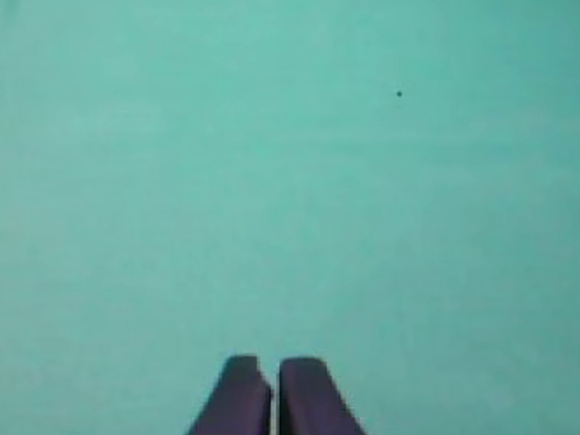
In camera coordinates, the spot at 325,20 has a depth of 44.6 centimetres.
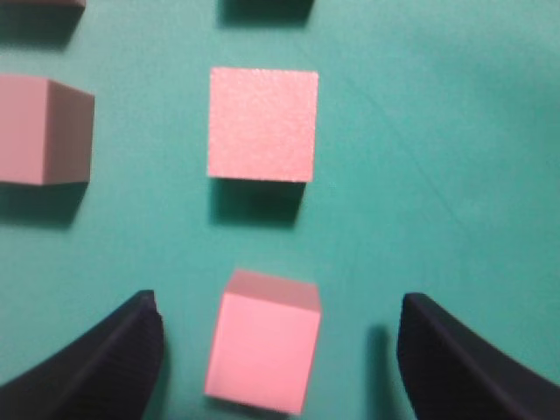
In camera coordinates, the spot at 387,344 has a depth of 15.5 centimetres.
